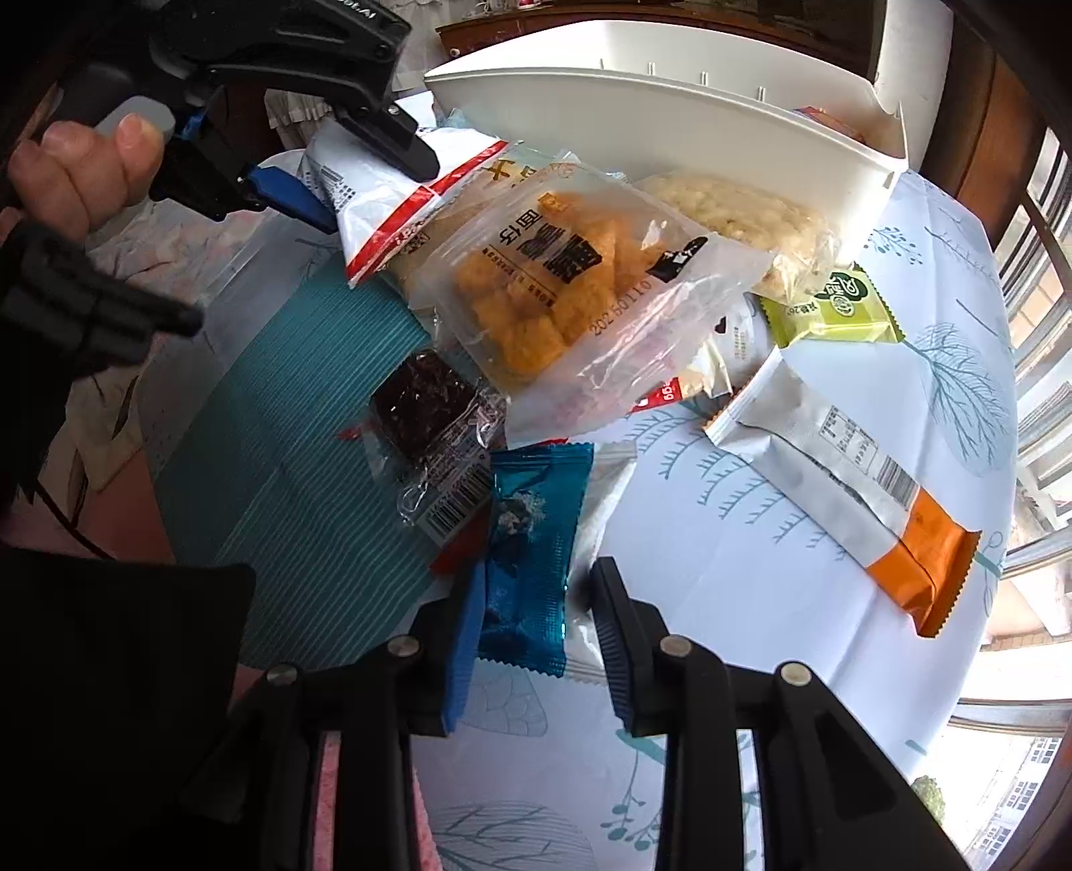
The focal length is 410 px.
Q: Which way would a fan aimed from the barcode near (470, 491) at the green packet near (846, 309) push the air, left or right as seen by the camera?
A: Right.
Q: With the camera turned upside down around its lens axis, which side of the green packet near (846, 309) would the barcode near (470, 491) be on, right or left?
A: Right.
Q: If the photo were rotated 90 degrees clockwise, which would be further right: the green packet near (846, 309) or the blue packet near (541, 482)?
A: The green packet.
